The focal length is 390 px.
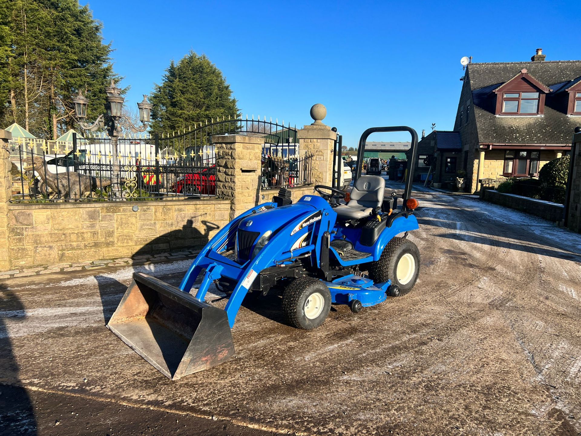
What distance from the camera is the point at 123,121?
941 cm

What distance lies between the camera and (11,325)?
4168 millimetres

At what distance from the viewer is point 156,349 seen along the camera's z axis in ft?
11.4

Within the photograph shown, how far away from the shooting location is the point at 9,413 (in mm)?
2729

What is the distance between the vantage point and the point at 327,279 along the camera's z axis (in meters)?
4.42

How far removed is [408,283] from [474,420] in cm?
261

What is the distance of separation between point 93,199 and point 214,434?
5597 millimetres

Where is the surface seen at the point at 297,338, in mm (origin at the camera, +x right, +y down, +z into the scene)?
(71, 1207, 3961)

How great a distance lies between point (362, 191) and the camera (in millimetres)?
5531

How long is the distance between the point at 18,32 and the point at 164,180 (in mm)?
24795

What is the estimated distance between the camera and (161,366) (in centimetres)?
320

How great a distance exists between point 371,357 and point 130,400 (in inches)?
80.2

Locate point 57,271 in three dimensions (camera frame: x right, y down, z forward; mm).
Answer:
(-3638, 838, 6160)

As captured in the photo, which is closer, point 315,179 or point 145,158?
point 145,158

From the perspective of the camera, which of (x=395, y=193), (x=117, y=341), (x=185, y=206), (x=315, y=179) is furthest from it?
(x=315, y=179)

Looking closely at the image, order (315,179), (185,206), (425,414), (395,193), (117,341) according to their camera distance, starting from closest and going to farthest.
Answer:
(425,414), (117,341), (395,193), (185,206), (315,179)

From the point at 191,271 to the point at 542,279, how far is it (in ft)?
17.8

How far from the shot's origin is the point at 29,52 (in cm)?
2597

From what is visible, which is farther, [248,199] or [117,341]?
[248,199]

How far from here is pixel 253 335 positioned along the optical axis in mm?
3986

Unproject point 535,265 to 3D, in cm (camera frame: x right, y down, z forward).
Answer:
(439, 85, 706)

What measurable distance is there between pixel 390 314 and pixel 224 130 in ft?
21.4

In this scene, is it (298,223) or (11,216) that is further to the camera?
(11,216)
